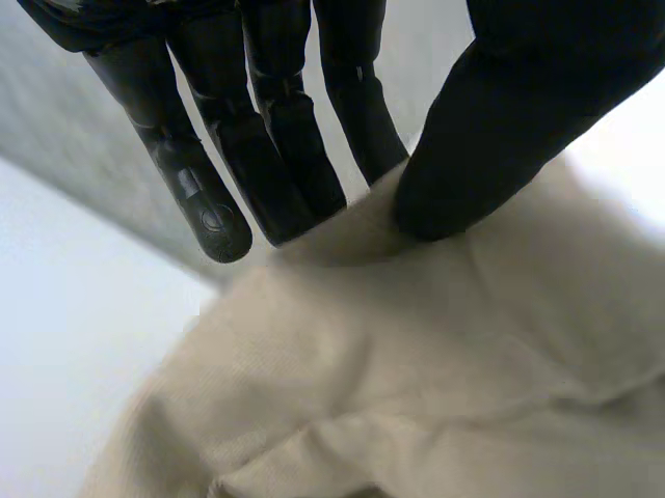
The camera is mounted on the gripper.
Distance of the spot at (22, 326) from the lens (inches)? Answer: 16.4 inches or so.
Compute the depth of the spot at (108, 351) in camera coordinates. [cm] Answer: Its depth is about 42.8 centimeters.
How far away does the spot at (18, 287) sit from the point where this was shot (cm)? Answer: It's about 43.8 centimeters away.
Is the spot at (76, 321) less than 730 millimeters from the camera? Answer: Yes.
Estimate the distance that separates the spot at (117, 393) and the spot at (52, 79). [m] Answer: Straight line: 0.370 meters.
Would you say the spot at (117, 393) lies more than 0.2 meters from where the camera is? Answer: Yes.
